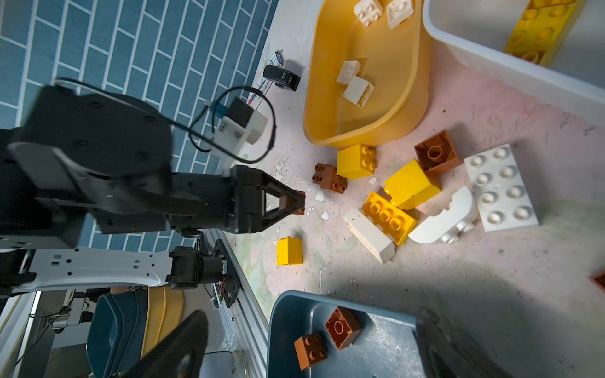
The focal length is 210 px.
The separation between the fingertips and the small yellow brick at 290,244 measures twenty-six centimetres.
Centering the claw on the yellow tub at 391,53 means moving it twelve centimetres right and twelve centimetres up.
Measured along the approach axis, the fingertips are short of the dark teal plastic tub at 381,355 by seven centimetres.
